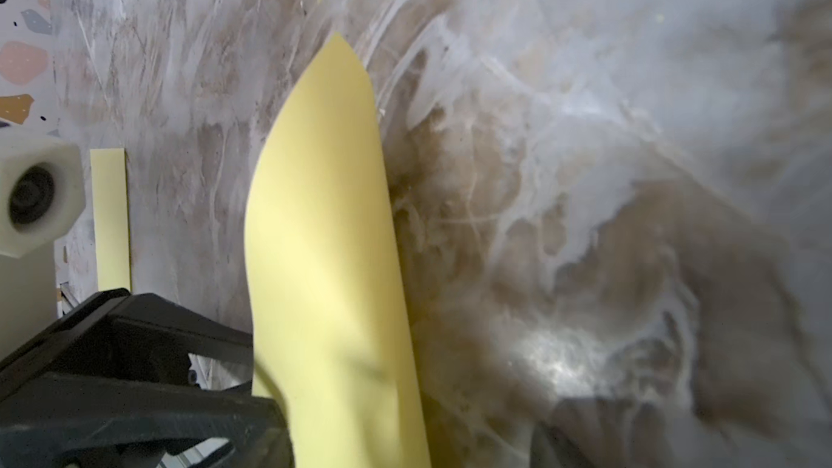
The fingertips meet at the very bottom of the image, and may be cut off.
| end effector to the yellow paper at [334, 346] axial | 22 mm |
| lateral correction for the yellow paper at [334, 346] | Left |
